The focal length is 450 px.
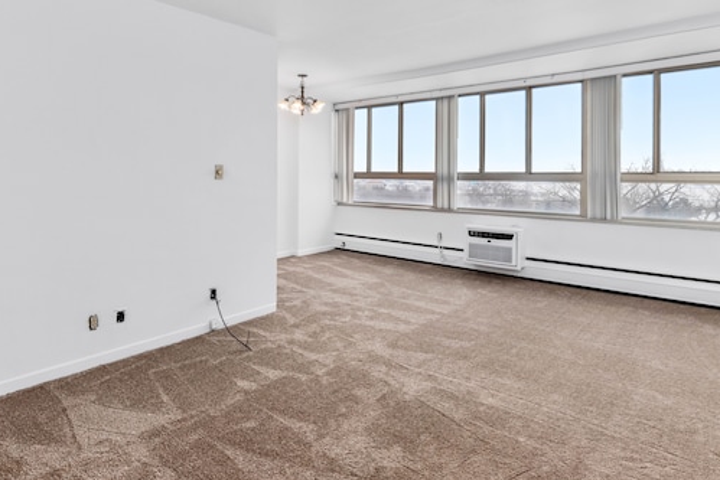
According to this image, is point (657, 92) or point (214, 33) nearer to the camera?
point (214, 33)

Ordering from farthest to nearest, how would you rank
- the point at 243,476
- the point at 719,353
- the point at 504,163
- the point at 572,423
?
the point at 504,163
the point at 719,353
the point at 572,423
the point at 243,476

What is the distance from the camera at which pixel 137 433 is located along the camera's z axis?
8.20 ft

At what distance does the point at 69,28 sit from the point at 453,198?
5222 millimetres

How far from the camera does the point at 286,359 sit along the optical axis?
3.44 meters

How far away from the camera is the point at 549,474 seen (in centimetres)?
211

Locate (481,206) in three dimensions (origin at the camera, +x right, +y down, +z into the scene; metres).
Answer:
(1.83, -0.50, 6.75)

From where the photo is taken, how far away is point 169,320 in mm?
3777

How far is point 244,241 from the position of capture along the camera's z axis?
426 cm

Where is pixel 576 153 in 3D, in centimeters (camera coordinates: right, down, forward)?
(281, -112, 574)

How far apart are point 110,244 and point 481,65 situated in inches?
169

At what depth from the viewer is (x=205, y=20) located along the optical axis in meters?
3.74

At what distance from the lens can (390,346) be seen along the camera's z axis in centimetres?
370

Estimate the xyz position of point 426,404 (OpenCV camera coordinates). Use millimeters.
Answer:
(402, 983, 2776)

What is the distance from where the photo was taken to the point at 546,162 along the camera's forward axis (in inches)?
237

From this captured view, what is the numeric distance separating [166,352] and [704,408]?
3.65 m

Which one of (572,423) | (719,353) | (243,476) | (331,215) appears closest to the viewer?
(243,476)

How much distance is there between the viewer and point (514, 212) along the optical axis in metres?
6.31

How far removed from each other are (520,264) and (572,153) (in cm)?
160

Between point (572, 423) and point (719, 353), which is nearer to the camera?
point (572, 423)

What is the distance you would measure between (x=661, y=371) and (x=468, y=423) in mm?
1676

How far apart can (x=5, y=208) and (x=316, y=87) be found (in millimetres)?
4709

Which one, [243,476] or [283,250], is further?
[283,250]
